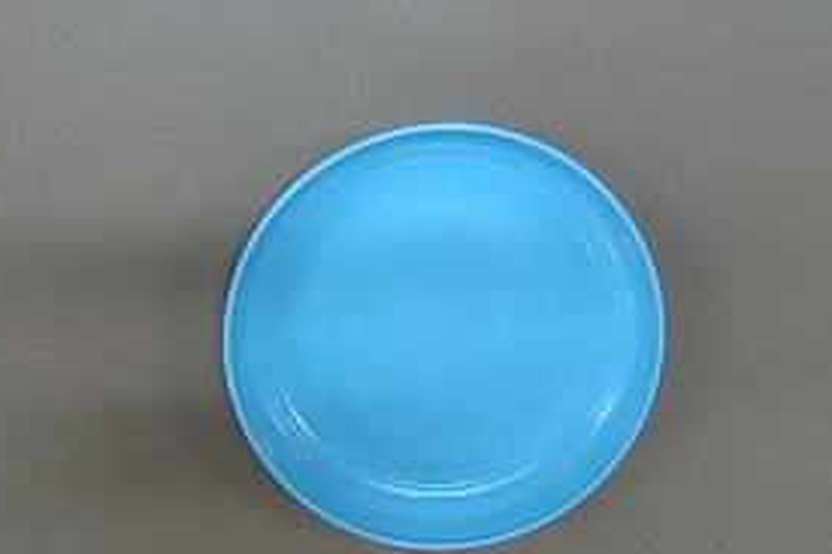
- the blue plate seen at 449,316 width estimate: 20 cm
